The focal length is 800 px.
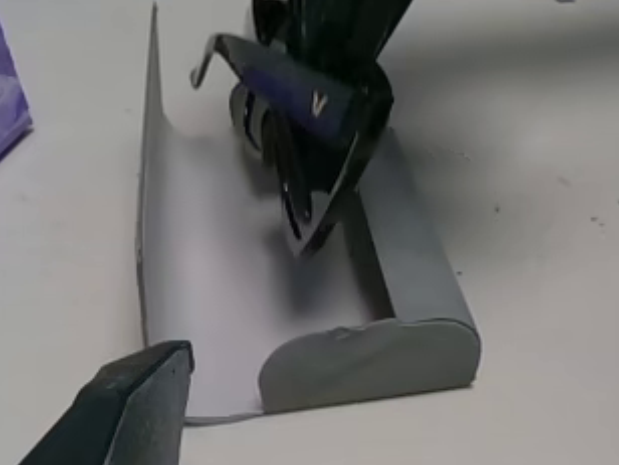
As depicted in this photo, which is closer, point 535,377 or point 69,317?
point 535,377

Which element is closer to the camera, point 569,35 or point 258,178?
point 258,178

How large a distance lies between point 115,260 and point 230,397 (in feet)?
0.266

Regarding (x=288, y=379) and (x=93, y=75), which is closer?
(x=288, y=379)

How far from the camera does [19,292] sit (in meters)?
0.262

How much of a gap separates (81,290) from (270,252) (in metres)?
0.062

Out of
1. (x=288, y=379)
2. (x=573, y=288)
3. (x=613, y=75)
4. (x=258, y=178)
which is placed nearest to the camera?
(x=288, y=379)

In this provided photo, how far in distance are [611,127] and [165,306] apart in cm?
20.1

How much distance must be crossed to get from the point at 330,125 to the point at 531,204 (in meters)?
0.102

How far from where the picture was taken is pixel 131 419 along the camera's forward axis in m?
0.100

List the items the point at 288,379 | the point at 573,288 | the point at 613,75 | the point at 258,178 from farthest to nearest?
the point at 613,75
the point at 258,178
the point at 573,288
the point at 288,379

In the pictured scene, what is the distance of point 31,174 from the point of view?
0.327 m

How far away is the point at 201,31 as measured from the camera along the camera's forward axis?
1.456ft

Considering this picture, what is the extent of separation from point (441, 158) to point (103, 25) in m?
0.234

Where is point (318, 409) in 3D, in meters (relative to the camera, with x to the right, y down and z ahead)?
(0.003, 0.048, 0.210)

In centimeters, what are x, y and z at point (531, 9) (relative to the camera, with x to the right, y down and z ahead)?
(12.3, -12.3, 44.7)

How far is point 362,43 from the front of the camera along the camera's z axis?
0.229m

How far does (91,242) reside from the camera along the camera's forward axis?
0.283 metres

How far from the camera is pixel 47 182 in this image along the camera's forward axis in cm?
32.2

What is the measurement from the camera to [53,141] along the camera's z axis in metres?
0.349

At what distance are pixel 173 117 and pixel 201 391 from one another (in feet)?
0.566

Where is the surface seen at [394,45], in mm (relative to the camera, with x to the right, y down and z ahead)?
(44, -95, 417)

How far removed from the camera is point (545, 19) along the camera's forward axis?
432 millimetres
